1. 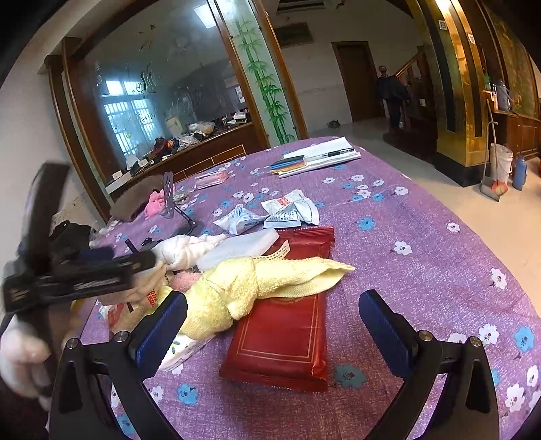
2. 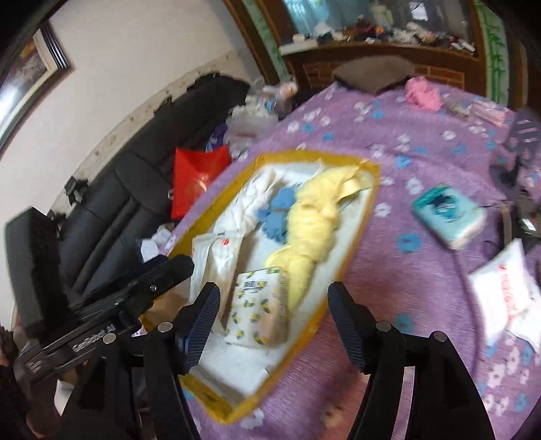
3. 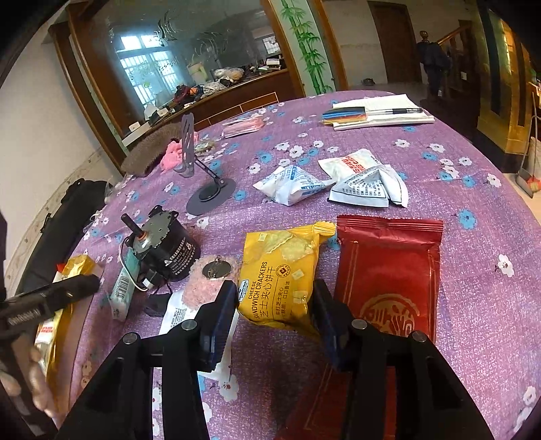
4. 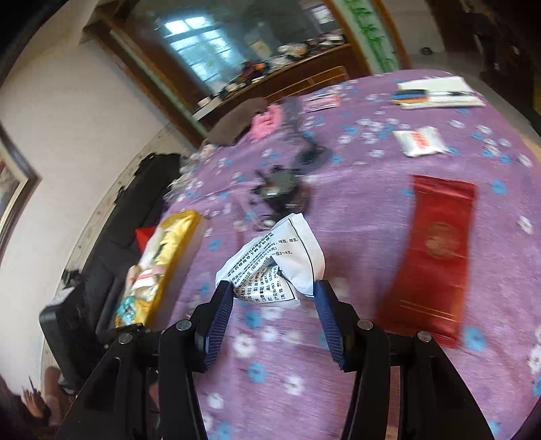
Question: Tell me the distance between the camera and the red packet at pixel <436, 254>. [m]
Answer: 0.137 meters

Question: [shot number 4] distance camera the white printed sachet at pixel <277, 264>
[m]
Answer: 0.117 meters

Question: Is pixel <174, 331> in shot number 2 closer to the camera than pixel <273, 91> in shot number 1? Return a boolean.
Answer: true

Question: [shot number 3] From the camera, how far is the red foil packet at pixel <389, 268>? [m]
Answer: 0.117 meters

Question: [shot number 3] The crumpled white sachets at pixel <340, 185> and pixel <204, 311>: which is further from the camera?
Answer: the crumpled white sachets at pixel <340, 185>

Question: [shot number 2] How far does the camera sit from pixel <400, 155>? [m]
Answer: 0.236 meters

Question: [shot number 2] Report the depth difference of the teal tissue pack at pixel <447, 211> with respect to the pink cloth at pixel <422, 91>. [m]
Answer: -0.143 meters

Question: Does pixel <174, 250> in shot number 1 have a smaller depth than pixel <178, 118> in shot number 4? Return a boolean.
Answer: true

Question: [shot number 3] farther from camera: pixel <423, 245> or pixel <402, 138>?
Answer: pixel <402, 138>

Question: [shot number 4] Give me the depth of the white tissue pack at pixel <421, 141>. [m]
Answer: 0.228 meters

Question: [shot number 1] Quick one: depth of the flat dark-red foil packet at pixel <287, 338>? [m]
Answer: 0.142 meters

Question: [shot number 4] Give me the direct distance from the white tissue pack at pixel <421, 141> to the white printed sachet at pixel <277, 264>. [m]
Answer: 0.285 meters

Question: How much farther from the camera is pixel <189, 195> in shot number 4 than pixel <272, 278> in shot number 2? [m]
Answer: 0.388 meters

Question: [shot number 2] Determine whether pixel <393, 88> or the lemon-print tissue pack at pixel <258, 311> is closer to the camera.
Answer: the lemon-print tissue pack at pixel <258, 311>

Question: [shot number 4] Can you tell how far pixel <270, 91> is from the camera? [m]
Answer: 1.043 meters

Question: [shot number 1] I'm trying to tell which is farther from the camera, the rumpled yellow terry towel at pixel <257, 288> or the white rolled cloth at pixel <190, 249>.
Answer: the white rolled cloth

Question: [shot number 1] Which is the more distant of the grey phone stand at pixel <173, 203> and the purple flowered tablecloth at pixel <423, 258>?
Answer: the grey phone stand

